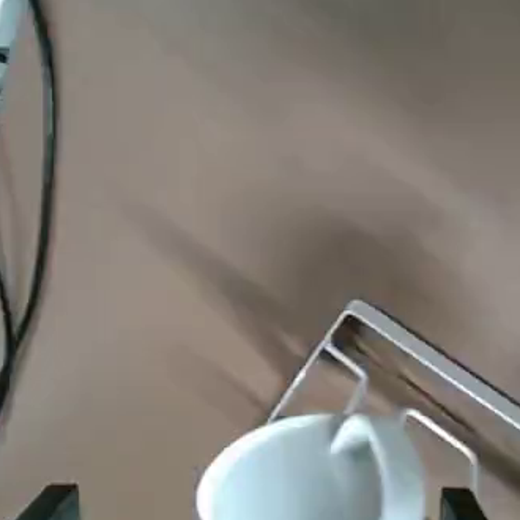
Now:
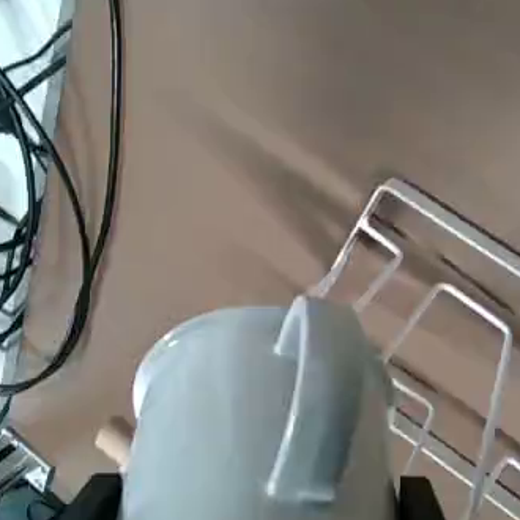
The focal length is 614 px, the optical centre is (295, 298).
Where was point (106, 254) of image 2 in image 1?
[31, 333]
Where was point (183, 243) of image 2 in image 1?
[119, 328]
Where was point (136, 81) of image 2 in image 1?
[71, 159]
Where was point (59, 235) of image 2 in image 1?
out of view
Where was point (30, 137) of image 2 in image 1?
out of view
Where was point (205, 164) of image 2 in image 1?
[146, 251]
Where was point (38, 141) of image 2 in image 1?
out of view
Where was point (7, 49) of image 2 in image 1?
out of view
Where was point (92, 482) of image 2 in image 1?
on the gripper
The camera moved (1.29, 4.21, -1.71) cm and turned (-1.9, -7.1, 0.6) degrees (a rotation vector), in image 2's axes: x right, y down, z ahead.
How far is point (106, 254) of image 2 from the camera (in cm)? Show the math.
In image 1: (31, 333)
Lens distortion: small
Corrected for the turn = (31, 333) rotated by (1.9, 7.1, -0.6) degrees = (118, 314)
Shift in y = 314 - 254 = 60 px
Pixels from centre = 314 - 298 = 16 px
Depth = (focal length · move down - pixels from centre · move ahead) / shift = (614 · 4.21 - 16 · (-1.71)) / 60 = (2584.94 - (-27.36)) / 60 = 2612.3 / 60 = 43.5 cm
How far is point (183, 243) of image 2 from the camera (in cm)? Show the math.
In image 1: (119, 328)
Lens distortion: small
Corrected for the turn = (119, 328) rotated by (1.9, 7.1, -0.6) degrees = (199, 308)
Shift in y = 308 - 243 = 65 px
Pixels from centre = 308 - 298 = 10 px
Depth = (focal length · move down - pixels from centre · move ahead) / shift = (614 · 4.21 - 10 · (-1.71)) / 65 = (2584.94 - (-17.1)) / 65 = 2602.04 / 65 = 40.0 cm
